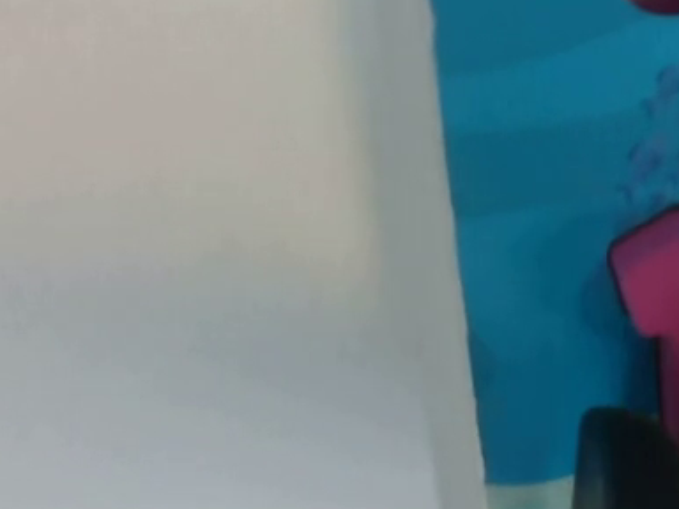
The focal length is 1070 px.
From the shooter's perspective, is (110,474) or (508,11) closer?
(508,11)

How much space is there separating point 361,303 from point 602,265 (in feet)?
0.091

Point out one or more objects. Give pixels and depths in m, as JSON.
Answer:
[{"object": "board", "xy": [598, 94], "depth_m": 0.107}]

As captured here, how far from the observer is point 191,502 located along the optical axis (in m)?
0.133

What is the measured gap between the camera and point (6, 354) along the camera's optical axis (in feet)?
0.416

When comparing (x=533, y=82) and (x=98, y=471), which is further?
(x=98, y=471)

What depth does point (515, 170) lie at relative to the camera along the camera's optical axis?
110 mm

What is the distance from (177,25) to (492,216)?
39mm

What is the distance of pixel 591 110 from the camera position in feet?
0.352

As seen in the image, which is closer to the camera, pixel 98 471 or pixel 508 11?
pixel 508 11

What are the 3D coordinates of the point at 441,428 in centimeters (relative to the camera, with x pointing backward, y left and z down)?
(-12.9, -1.2, 2.1)

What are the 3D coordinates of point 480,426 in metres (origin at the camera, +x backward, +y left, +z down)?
(-0.121, -0.016, 0.020)

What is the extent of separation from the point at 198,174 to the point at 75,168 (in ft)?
0.045

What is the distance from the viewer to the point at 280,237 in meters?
0.122

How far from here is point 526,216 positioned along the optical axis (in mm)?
112

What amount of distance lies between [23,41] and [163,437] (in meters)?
0.049

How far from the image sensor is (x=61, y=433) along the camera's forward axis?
0.130 metres

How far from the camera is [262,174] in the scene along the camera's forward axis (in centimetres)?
12.0
